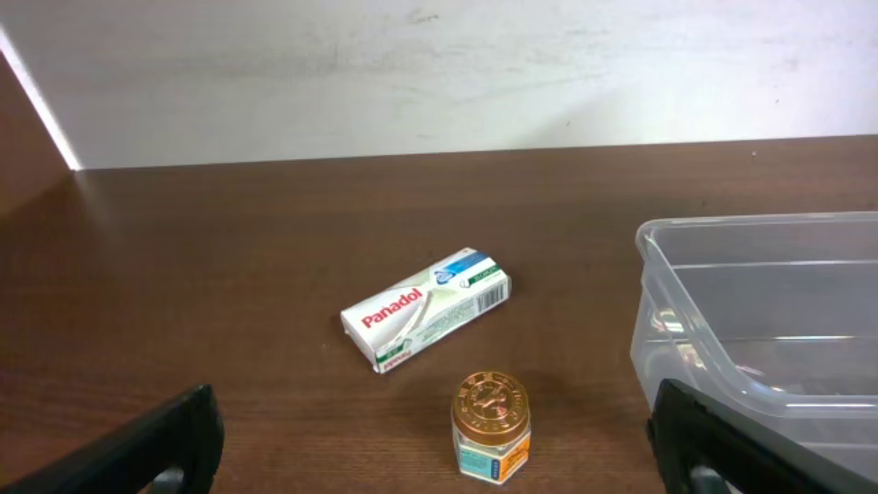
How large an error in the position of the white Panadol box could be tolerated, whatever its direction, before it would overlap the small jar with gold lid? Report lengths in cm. 7.6
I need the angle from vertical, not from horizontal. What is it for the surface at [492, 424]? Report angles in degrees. 70
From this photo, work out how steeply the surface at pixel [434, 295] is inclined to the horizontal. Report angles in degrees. 16
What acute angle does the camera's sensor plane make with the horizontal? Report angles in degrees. 56
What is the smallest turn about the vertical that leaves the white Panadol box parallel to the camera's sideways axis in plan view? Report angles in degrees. 36
